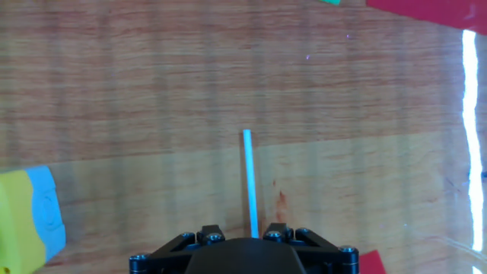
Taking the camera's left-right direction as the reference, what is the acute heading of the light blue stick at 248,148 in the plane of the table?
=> 86°
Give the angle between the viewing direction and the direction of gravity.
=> 4°
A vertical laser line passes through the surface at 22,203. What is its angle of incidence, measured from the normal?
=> 89°
